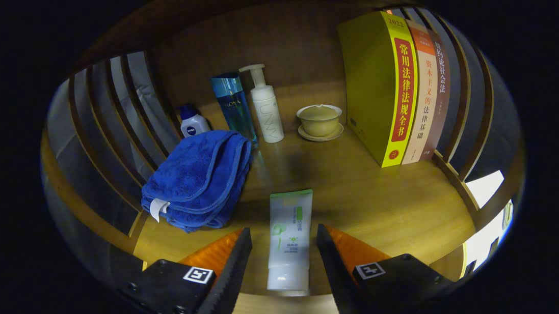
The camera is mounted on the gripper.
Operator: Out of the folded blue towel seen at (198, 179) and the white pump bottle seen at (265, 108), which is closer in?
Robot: the folded blue towel
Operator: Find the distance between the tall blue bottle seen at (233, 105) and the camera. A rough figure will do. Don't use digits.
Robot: twenty-five centimetres
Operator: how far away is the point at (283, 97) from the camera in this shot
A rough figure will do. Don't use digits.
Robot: thirty centimetres
